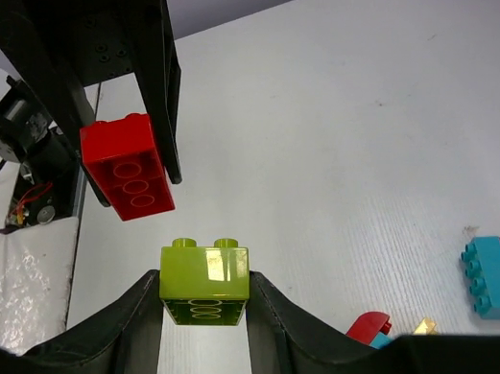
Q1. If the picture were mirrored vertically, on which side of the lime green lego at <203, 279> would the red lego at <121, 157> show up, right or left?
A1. Left.

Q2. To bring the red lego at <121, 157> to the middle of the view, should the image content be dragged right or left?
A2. Right.

